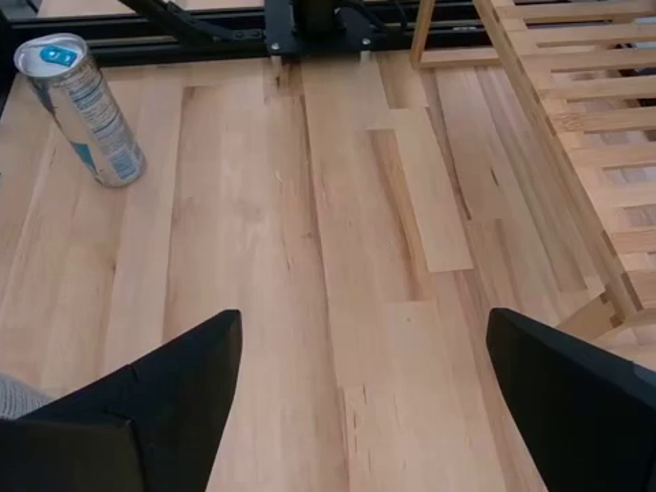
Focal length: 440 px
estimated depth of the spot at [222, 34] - 513 millimeters.
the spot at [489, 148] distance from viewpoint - 468 millimeters.
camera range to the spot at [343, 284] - 386 millimeters.
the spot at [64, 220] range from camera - 414 millimeters.
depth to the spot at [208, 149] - 460 millimeters.
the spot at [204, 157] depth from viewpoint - 455 millimeters.
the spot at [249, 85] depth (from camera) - 509 millimeters.
